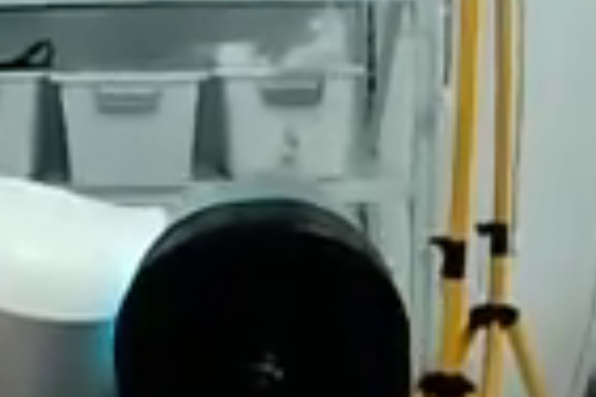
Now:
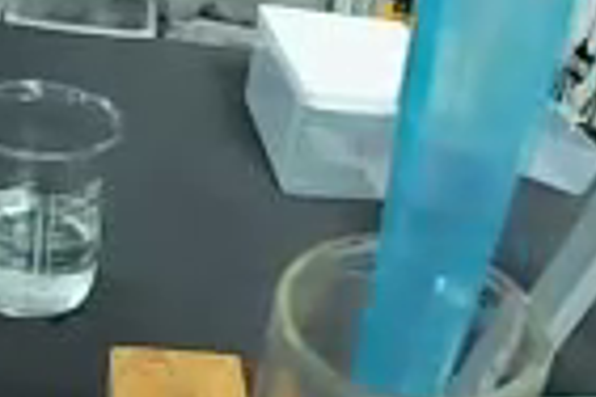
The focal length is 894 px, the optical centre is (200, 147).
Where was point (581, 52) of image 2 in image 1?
out of view
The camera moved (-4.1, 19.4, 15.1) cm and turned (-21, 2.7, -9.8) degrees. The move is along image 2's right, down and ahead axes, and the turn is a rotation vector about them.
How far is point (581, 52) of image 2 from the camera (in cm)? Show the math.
Match in image 1: out of view, so can't triangulate
Depth by eye: about 246.5 cm
